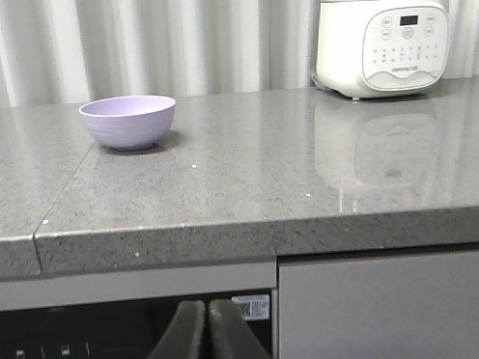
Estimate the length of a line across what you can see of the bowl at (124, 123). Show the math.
Actual span ≈ 11.2 cm
Edges: (85, 123), (171, 123)
Apparent span = 171 − 85 = 86 px
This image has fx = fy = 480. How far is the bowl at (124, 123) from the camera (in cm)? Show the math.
Depth = focal length × actual span / apparent span = 480 × 11.2 / 86 = 62.5 cm
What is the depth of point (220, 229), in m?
0.440
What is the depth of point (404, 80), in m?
0.811
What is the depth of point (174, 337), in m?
0.096
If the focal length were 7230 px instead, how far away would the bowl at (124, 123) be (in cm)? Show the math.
Depth = focal length × actual span / apparent span = 7230 × 11.2 / 86 = 941.6 cm
